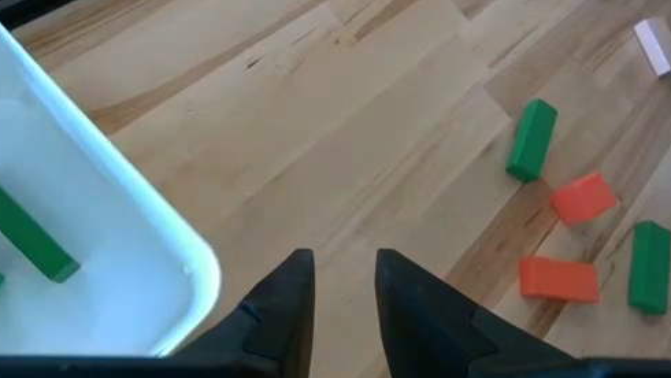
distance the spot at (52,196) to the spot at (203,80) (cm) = 13
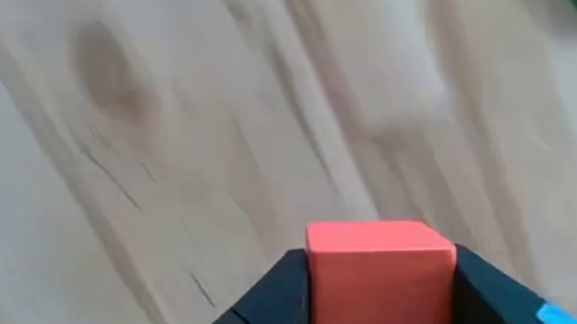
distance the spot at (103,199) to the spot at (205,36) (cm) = 7
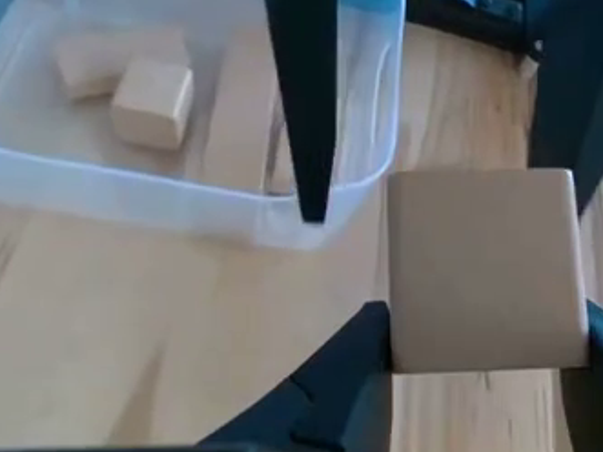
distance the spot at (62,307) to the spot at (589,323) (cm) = 25
